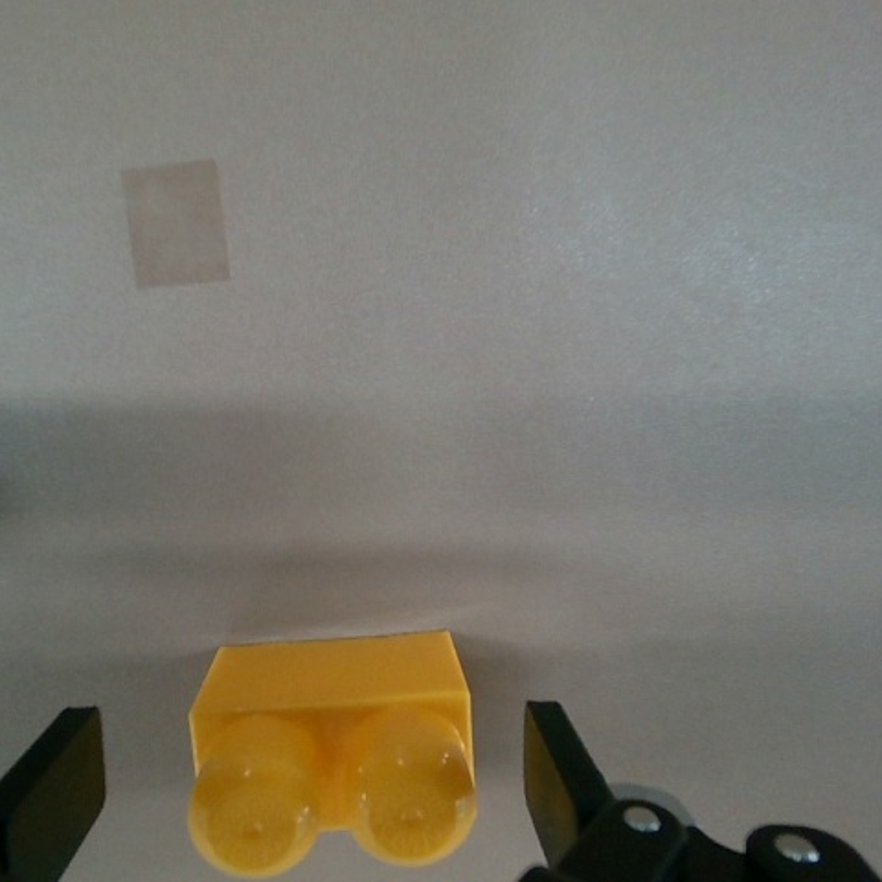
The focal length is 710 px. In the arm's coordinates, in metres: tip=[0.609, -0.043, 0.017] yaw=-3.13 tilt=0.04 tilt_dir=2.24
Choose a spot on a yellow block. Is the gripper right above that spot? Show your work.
Yellow block: at (331, 750)
Spot straight below the gripper: (317, 718)
Error right in the picture ≈ 0.003 m
Error up in the picture ≈ -0.004 m
Picture right, in the arm's axes = (cos(yaw), sin(yaw)) = (cos(-3.13), sin(-3.13)) = (-1.000, -0.012)
Picture up, in the arm's axes = (-sin(yaw), cos(yaw)) = (0.012, -1.000)
Move = error right × picture right + error up × picture up = 0.003 × (-1.000, -0.012) + (-0.004) × (0.012, -1.000) = (-0.003, 0.004) m
Target = tip + move = (0.609, -0.043) + (-0.003, 0.004) = (0.606, -0.039) m
Distance to move = √((-0.003)² + 0.004²) = 0.005 m
Lined up (within 0.02 m)? 0.005 < 0.02, so yes
